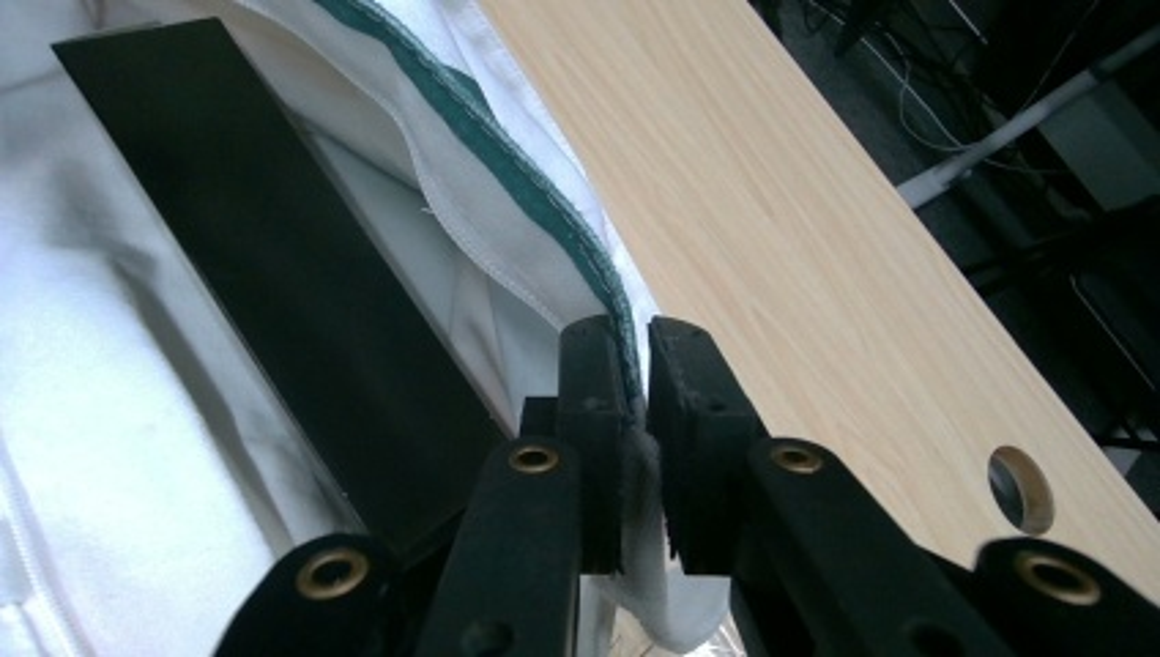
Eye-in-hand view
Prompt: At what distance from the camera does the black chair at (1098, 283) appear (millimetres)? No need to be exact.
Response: 836 millimetres

